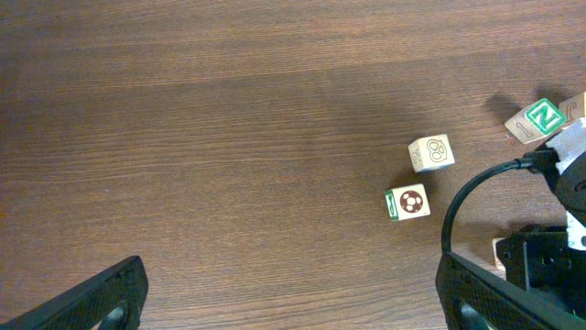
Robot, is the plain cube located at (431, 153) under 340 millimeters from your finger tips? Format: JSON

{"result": true}

